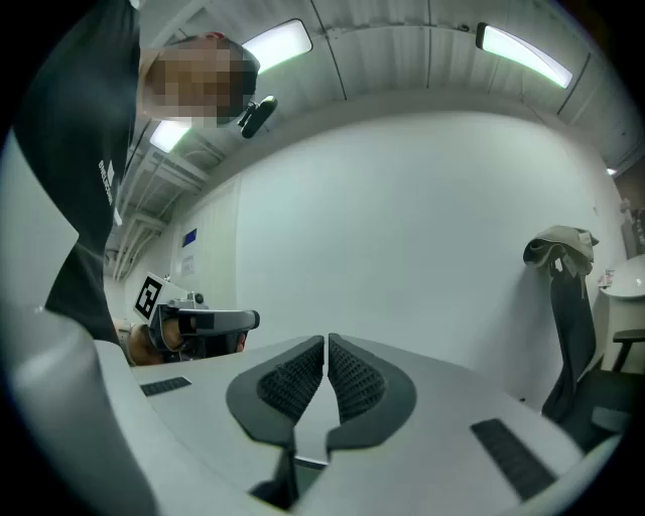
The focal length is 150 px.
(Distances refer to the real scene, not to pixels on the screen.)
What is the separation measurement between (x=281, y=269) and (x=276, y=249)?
0.432 feet

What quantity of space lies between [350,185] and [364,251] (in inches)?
15.34

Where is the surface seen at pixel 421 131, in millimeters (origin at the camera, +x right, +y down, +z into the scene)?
(637, -829, 707)

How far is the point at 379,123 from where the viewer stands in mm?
805

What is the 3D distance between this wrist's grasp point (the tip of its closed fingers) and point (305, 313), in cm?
73.4

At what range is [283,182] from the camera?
38.39 inches

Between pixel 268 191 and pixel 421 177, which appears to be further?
pixel 268 191

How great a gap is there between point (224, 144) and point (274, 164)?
0.759 m

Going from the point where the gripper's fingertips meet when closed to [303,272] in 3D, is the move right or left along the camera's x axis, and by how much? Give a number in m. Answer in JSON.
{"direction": "left", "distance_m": 0.100}

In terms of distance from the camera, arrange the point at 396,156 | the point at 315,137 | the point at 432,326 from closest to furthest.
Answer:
1. the point at 432,326
2. the point at 396,156
3. the point at 315,137

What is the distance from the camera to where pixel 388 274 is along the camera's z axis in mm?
693

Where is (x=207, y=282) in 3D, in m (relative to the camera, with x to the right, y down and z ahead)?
(-1.013, 0.202, 1.134)

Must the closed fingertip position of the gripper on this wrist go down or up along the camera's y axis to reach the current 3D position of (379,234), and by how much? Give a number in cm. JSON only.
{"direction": "up", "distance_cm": 17.9}

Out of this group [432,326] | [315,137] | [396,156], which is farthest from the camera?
[315,137]

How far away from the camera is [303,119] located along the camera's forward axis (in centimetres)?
103.3

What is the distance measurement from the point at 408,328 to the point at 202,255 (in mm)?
1691

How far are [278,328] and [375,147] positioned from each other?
124.6 centimetres

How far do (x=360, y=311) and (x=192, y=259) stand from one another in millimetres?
1631

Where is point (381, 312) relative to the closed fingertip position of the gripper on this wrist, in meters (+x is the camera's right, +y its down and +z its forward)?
(0.284, 0.201, 0.571)

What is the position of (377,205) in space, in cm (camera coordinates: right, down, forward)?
(28.4, -28.6, 75.0)

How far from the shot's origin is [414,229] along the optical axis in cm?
67.9

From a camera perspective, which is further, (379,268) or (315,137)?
(315,137)

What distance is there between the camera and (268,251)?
0.930 metres

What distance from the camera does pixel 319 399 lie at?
2.220 ft

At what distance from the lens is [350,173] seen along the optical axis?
0.822 meters

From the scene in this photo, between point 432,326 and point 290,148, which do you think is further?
point 290,148

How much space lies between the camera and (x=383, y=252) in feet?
2.341
